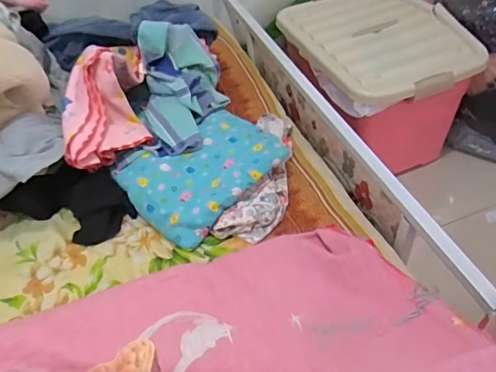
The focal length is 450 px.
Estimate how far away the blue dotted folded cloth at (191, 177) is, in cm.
83.0
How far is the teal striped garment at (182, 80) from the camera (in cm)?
92.3
